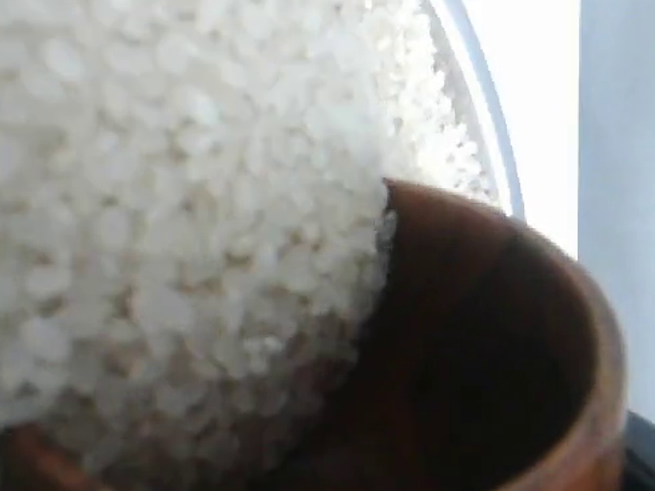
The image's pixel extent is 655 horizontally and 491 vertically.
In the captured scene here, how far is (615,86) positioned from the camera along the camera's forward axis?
25.9cm

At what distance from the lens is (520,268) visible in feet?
0.332

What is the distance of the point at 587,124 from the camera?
249 mm

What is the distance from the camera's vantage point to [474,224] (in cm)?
10.7

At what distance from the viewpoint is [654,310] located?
318 mm

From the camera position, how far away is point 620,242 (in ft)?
0.931
